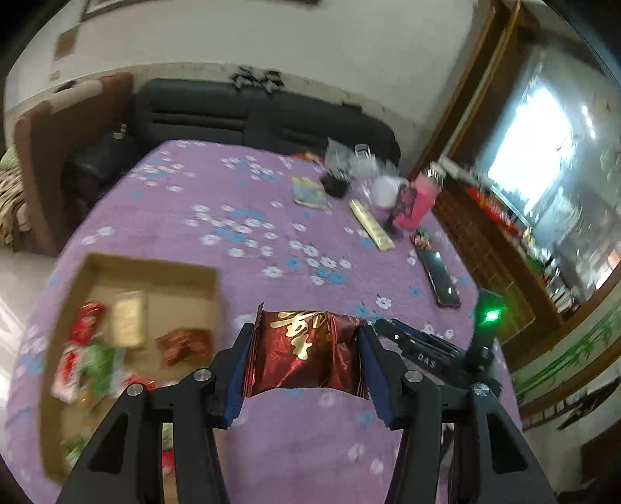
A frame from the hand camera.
Q1. Please compute the straight-line distance between the cardboard box at (155, 268) and point (375, 183). Answer in inches.
A1. About 21.3 in

Q2. What's the distance from my viewpoint to the cardboard box at (155, 268)? Answer in inches.
A2. About 10.2 in

Q3. Is point (179, 325) less than 20 in from the camera?
A3. Yes

Q4. Taking depth into account, what's the distance between point (217, 252) and point (179, 325)? Answer in inches.
A4. About 5.2 in

